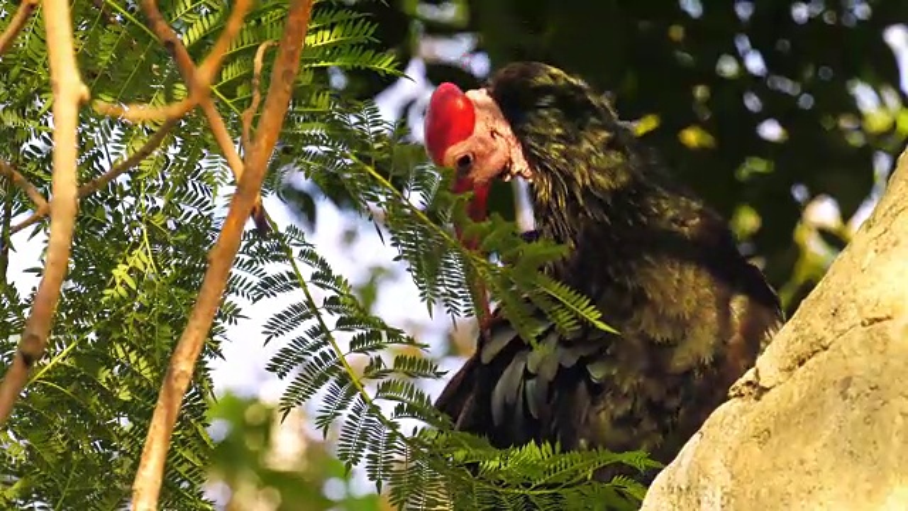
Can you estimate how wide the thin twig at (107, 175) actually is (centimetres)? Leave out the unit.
1.0
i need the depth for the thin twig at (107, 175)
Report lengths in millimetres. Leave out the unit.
2413
